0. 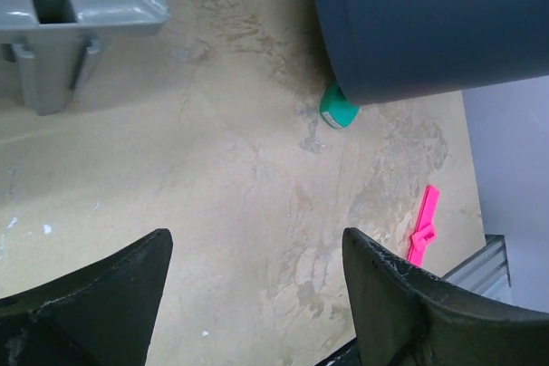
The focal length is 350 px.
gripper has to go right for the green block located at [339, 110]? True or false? true
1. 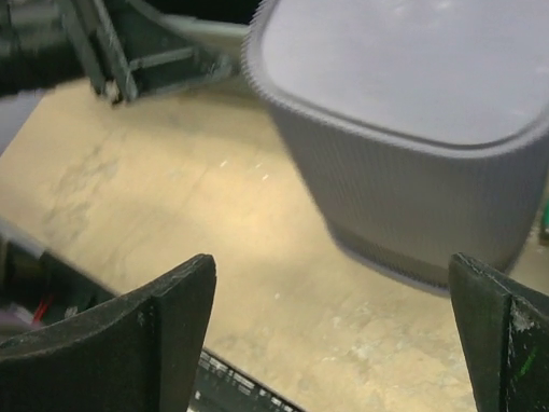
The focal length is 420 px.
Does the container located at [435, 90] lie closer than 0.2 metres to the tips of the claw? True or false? true
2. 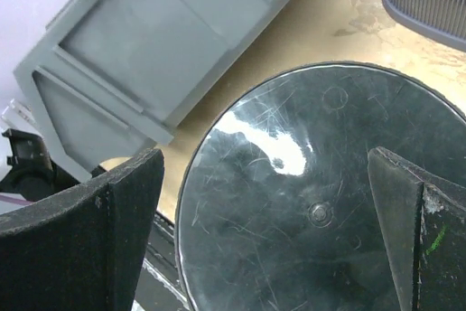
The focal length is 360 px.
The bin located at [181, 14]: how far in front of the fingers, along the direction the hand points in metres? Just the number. 0.238
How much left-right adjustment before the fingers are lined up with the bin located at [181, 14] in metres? 0.089 left
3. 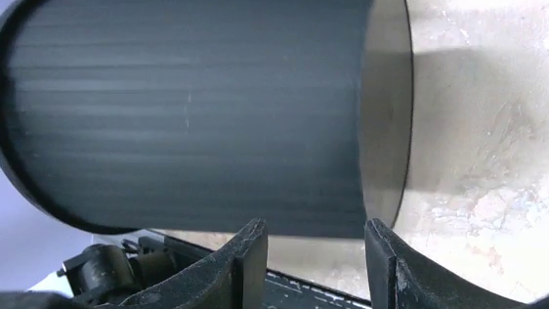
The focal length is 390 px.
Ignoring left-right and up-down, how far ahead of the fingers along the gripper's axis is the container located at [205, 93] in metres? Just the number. 0.090
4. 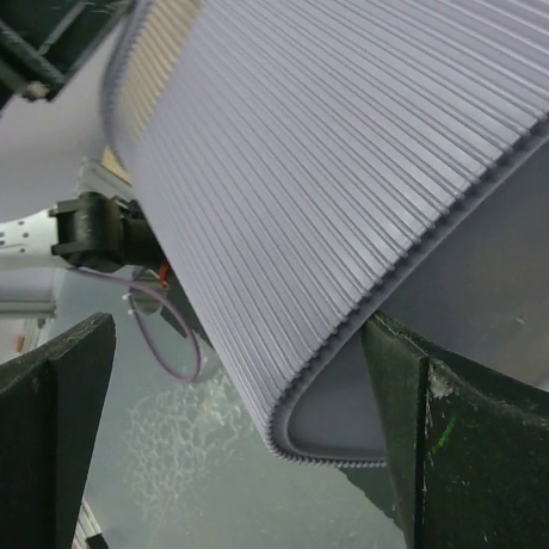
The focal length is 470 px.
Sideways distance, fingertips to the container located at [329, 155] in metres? 0.030 right
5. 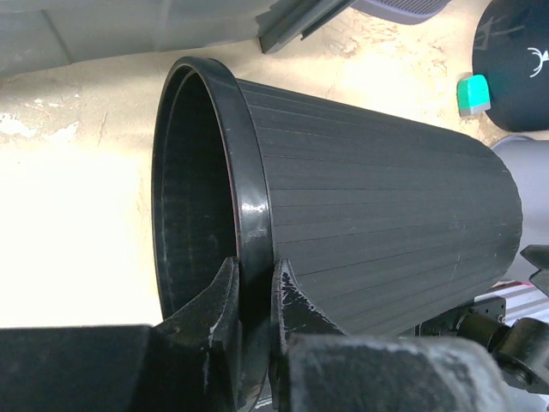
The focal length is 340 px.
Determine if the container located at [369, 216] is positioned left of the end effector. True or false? false
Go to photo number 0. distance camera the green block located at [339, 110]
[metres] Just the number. 0.409
